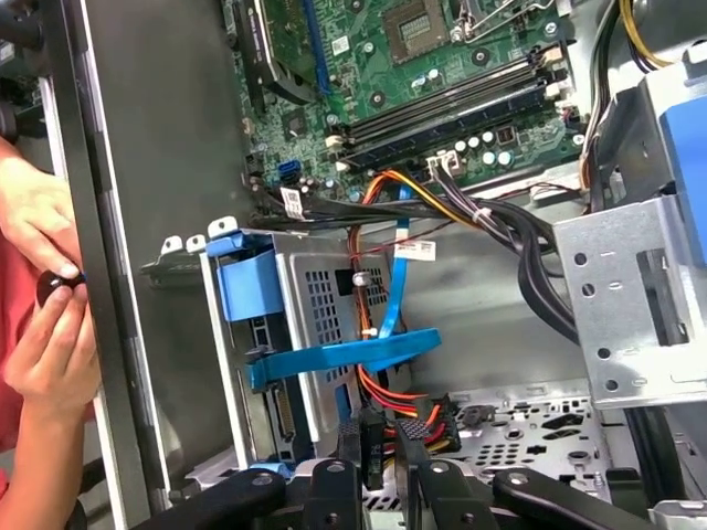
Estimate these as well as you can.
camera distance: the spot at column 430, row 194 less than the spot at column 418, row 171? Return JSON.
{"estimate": true}
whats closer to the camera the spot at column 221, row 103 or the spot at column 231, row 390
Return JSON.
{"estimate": "spot at column 231, row 390"}
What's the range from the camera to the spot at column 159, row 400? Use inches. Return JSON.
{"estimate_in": 9.2}
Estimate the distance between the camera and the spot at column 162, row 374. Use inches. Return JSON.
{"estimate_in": 9.6}
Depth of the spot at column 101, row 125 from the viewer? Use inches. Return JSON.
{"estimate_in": 8.9}
